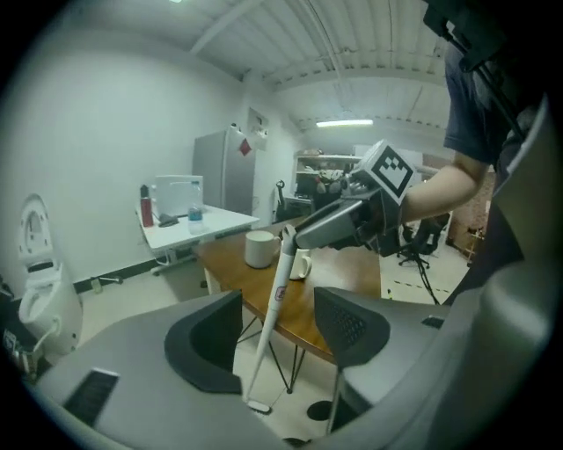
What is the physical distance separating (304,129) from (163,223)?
13.872ft

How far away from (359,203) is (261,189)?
89.30 inches

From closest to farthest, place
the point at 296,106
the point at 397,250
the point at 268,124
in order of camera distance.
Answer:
the point at 397,250
the point at 268,124
the point at 296,106

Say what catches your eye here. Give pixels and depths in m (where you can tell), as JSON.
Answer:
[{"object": "ribbed ceiling", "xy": [352, 54]}, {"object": "tall grey refrigerator", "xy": [215, 171], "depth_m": 1.179}]

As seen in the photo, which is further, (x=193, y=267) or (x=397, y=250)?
(x=193, y=267)

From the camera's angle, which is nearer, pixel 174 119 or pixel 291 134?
pixel 174 119

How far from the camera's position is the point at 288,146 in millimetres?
2900

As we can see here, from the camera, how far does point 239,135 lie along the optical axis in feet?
3.90

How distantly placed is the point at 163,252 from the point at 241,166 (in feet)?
4.43

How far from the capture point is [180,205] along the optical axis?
2.308 ft

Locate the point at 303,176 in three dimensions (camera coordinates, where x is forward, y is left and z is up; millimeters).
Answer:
(3444, -723, 1194)

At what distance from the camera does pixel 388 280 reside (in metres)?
1.33

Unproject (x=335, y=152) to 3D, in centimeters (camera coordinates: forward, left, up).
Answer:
(341.7, -172.3, 197.4)

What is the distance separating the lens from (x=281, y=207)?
2894 millimetres

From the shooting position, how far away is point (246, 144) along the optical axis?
1313 mm

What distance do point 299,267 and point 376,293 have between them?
0.738 feet

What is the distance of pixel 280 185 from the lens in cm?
271.9

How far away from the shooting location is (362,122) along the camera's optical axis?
1983 mm
